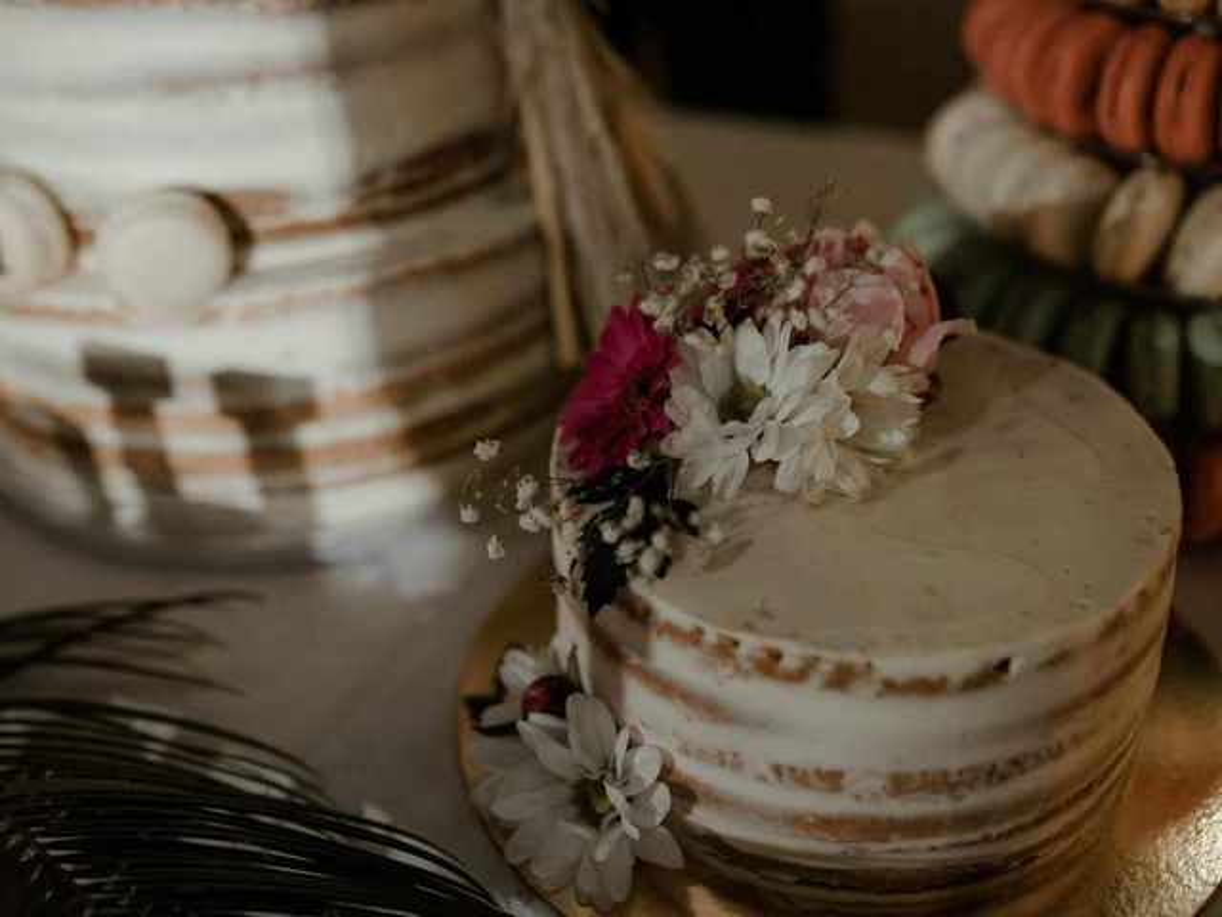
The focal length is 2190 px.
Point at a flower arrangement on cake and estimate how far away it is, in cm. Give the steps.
Pixel: (650, 472)
Opposite edges: (506, 851), (833, 232)
Apparent size = sqrt((833 - 506)^2 + (851 - 232)^2) = 700 px
Actual size: about 18.7 cm
Distance = focal length * actual size / apparent size = 2190 * 18.7 / 700 = 58.5 cm
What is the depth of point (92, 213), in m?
0.680
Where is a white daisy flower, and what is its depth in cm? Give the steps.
Pixel: (741, 402)
Opposite edges: (678, 482), (793, 329)
Apparent size = sqrt((793 - 678)^2 + (482 - 329)^2) = 191 px
Actual size: about 5.0 cm
Distance = focal length * actual size / apparent size = 2190 * 5.0 / 191 = 57.3 cm
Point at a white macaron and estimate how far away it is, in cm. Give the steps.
Pixel: (167, 255)
Opposite edges: (98, 270), (231, 239)
Apparent size = sqrt((231 - 98)^2 + (270 - 239)^2) = 137 px
Actual size: about 4.2 cm
Distance = focal length * actual size / apparent size = 2190 * 4.2 / 137 = 67.1 cm
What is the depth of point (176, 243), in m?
0.659
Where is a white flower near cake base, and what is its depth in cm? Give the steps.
Pixel: (581, 803)
Opposite edges: (531, 715), (631, 889)
Apparent size = sqrt((631 - 531)^2 + (889 - 715)^2) = 201 px
Actual size: about 5.3 cm
Distance = focal length * actual size / apparent size = 2190 * 5.3 / 201 = 57.7 cm
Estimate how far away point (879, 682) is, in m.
0.531
